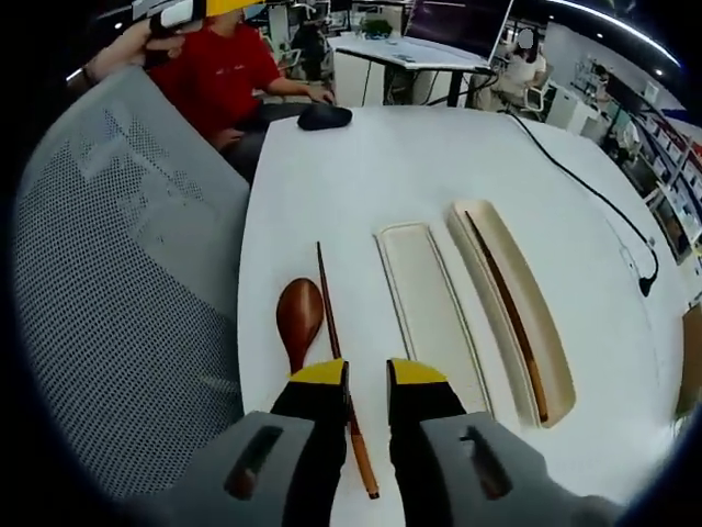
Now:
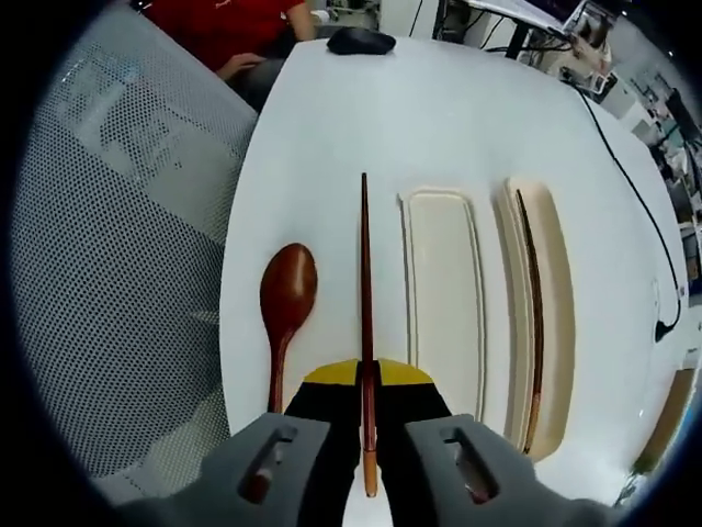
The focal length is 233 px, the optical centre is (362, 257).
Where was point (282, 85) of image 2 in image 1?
[265, 160]
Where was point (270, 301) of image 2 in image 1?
[286, 325]
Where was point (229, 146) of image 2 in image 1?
[231, 212]
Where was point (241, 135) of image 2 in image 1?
[239, 203]
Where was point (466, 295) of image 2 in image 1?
[441, 296]
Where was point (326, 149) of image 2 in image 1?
[311, 209]
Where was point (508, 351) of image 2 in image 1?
[491, 332]
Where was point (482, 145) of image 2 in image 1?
[431, 184]
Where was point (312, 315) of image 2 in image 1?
[321, 333]
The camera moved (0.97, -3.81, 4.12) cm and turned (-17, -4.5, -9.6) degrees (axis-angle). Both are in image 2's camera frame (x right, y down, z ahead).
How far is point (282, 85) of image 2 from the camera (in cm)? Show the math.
Same point in image 1: (265, 160)
Lens distortion: too large to triangulate
Depth ≈ 22.5 cm
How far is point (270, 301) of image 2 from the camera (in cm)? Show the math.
Same point in image 1: (286, 325)
Lens distortion: too large to triangulate
Depth ≈ 14.3 cm
